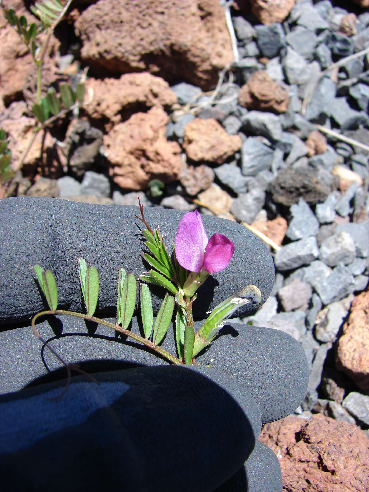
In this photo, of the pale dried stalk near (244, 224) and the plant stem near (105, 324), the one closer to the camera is the plant stem.
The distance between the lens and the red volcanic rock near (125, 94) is 5.9 inches.
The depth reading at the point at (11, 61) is 6.0 inches.
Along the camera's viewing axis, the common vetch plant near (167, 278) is 3.7 inches out.
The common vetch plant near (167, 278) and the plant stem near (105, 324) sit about 0.7 inches from each other.
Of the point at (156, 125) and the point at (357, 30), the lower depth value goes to the point at (156, 125).
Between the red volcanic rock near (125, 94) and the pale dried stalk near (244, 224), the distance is 2.6 inches.
